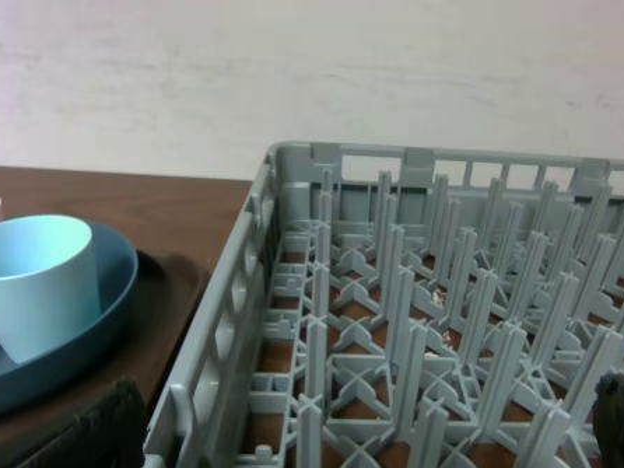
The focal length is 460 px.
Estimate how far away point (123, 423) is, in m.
0.087
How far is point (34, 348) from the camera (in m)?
0.288
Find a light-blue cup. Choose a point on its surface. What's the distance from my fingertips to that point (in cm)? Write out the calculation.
Where the fingertips would meet: pixel (358, 417), depth ≈ 9.5 cm
Light-blue cup: pixel (38, 280), depth ≈ 26.2 cm
Ahead = object depth − fingertip depth = 26.2 − 9.5 = 16.7 cm
Right of the fingertips ≈ -18.7 cm
Down from the fingertips ≈ -1.7 cm
Distance = √(ahead² + right² + down²) = √(16.7² + (-18.7)² + (-1.7)²) = 25.1 cm
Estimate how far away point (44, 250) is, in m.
0.307
